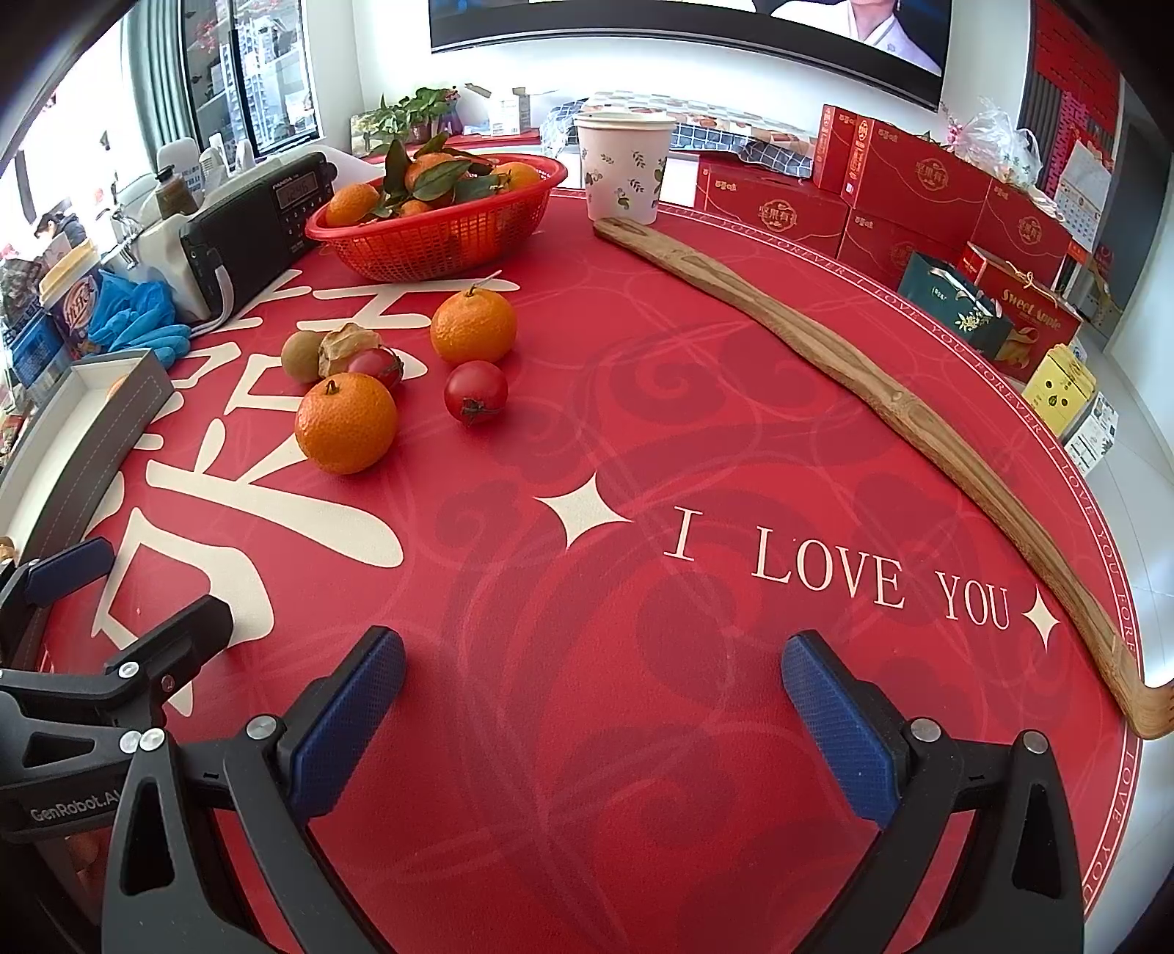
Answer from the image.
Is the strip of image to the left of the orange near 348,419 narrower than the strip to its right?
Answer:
yes
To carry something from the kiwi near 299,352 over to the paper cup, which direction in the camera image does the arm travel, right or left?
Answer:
right
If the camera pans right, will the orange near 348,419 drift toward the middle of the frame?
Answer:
no
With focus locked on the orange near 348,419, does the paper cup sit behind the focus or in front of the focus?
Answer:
behind the focus
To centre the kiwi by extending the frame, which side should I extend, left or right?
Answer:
left
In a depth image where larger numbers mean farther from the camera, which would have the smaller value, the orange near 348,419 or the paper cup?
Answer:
the orange
